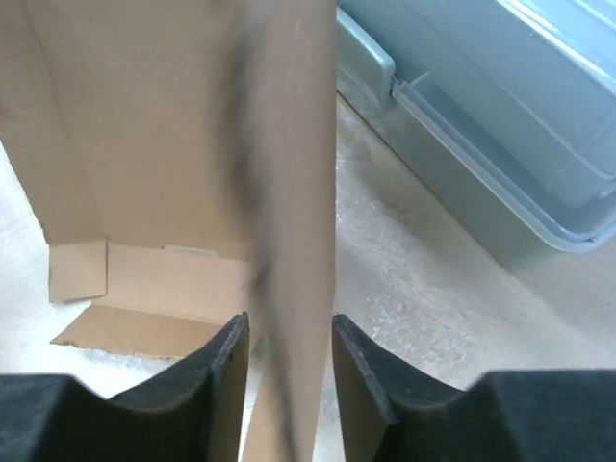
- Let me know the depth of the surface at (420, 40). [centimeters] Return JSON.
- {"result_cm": 27.8}
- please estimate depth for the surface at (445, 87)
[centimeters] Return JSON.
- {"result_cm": 28.2}
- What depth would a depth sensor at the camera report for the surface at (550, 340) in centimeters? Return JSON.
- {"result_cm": 34.0}
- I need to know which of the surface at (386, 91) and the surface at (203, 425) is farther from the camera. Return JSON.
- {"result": "surface at (386, 91)"}
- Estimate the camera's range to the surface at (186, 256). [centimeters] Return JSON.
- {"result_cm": 40.5}
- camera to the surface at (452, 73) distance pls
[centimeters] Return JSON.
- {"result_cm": 27.1}
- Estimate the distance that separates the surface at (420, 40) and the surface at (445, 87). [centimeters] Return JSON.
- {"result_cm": 3.4}
